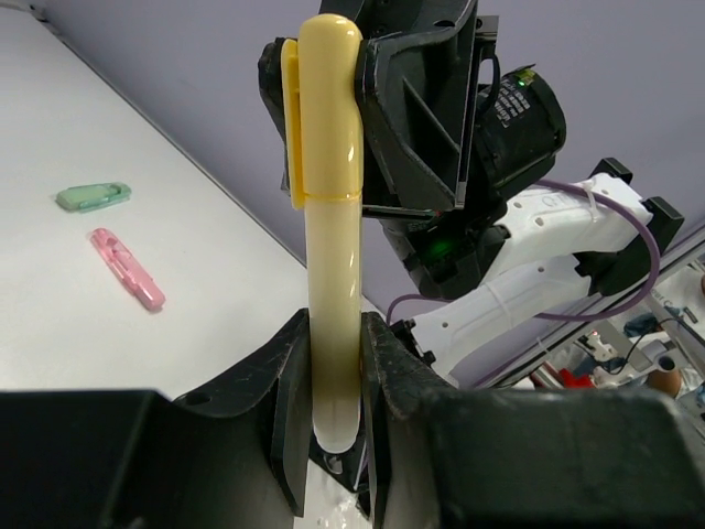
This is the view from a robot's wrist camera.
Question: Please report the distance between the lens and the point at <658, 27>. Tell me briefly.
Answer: The depth of the point at <658, 27> is 58 centimeters.

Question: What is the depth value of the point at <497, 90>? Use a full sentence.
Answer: In this image, the depth of the point at <497, 90> is roughly 25 centimeters.

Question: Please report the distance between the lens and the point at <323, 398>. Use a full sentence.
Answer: The point at <323, 398> appears at a camera distance of 11 centimeters.

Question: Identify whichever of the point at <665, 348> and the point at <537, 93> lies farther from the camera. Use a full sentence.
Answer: Between the point at <665, 348> and the point at <537, 93>, the one lying at greater depth is the point at <665, 348>.

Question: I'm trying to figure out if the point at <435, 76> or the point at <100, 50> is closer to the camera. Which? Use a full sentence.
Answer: Of the two, the point at <435, 76> and the point at <100, 50>, the one nearest the camera is the point at <435, 76>.

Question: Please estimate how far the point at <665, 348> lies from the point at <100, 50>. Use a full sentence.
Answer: The point at <665, 348> and the point at <100, 50> sit about 112 centimeters from each other.

